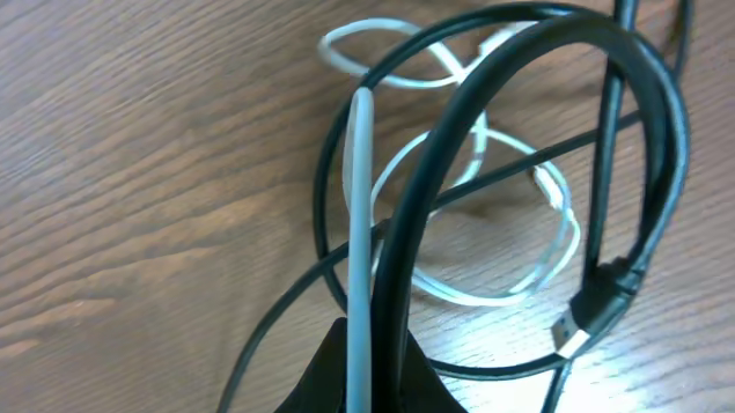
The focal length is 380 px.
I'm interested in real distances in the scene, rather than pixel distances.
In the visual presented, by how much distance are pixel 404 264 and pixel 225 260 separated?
0.175 m

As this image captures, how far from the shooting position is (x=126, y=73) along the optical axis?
0.230m

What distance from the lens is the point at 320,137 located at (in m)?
0.207

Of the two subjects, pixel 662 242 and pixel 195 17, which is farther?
pixel 195 17

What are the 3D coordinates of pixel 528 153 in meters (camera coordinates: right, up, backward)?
(0.081, 0.027, -0.187)

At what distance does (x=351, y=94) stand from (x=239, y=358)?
0.160 m

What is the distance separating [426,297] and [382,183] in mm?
64

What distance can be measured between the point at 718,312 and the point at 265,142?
9.42 inches

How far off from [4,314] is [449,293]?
11.07 inches

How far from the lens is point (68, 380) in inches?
9.13

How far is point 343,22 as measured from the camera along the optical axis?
206 mm

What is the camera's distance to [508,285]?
18.8 centimetres

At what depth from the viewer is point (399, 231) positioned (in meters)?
0.065

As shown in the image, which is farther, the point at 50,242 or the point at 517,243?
the point at 50,242

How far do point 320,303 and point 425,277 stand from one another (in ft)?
0.194

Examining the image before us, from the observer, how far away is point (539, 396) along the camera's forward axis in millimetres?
184

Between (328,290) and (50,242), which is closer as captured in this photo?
(328,290)

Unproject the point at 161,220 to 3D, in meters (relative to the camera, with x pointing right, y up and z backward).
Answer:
(-0.122, -0.008, -0.223)

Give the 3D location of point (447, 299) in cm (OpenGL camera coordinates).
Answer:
(4.1, -4.8, -19.3)

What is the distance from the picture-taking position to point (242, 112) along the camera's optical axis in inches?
8.47

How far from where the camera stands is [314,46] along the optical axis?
20.8cm
